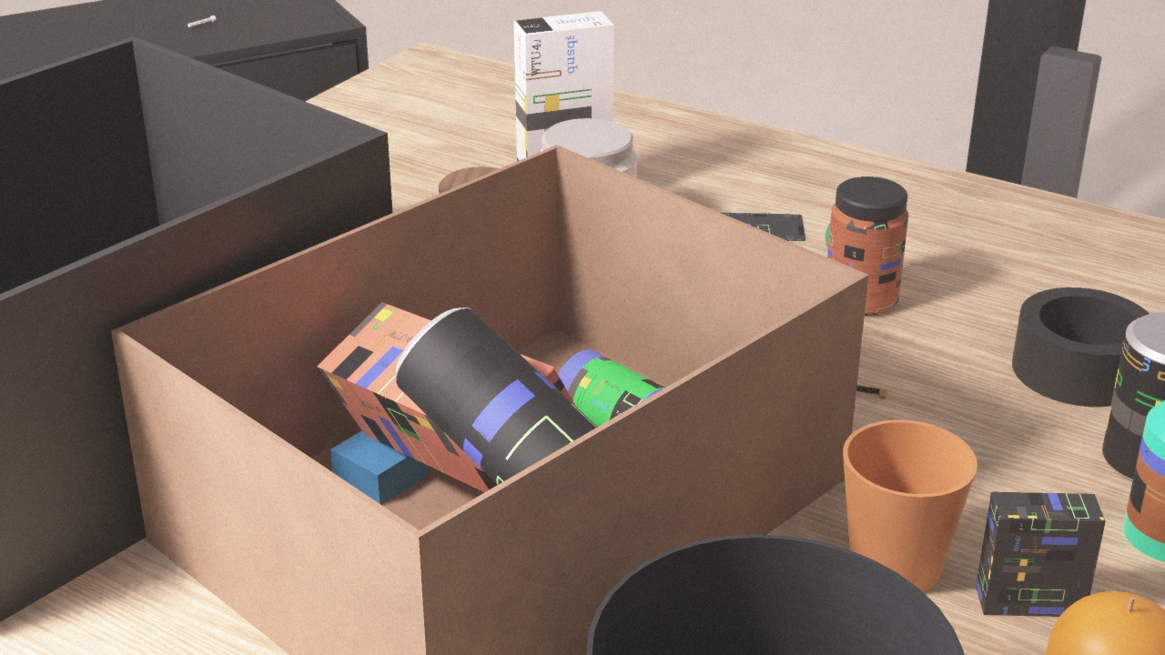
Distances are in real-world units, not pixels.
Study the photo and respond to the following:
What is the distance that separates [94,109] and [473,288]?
1.160 feet

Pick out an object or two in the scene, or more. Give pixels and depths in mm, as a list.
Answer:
- block (375, 468): 1144 mm
- cup (901, 518): 1028 mm

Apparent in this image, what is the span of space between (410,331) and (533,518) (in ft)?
0.796

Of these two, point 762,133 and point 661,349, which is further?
point 762,133

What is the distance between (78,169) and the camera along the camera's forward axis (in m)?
1.334

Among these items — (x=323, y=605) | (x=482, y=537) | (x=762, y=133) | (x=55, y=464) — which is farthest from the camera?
(x=762, y=133)

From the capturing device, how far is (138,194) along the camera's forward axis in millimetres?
1391

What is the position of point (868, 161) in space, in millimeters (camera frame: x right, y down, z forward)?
(292, -169, 1652)

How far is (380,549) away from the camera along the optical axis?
887 millimetres

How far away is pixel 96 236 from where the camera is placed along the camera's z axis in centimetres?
137.1

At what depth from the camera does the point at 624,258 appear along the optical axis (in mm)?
1265

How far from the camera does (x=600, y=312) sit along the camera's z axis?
1.311 metres

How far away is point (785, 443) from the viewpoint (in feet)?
3.612

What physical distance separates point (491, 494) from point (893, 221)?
0.579 meters

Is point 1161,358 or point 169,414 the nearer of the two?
point 169,414

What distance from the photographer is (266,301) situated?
111.3 centimetres

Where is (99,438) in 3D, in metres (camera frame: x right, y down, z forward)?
(-0.316, 0.073, 1.062)

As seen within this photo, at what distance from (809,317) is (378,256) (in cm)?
32.1
